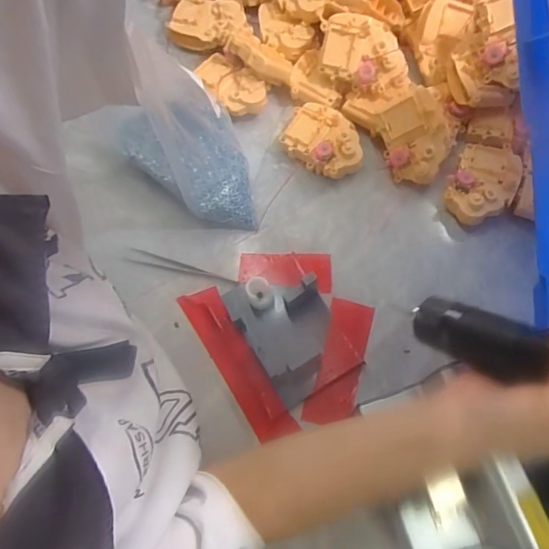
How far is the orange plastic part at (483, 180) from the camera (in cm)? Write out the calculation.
Edges: (474, 143), (474, 225)
True size parallel to the image plane ≈ 9.3 cm
Size in pixels = 225 - 143 = 82 px
Focal length ≈ 440 px
Depth = focal length × true size / size in pixels = 440 × 9.3 / 82 = 49.9 cm
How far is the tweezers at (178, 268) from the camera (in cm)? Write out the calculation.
Edges: (131, 250), (238, 284)
True size parallel to the image plane ≈ 12.4 cm
Size in pixels = √((238 - 131)² + (284 - 250)²) = 112 px
Depth = focal length × true size / size in pixels = 440 × 12.4 / 112 = 48.7 cm
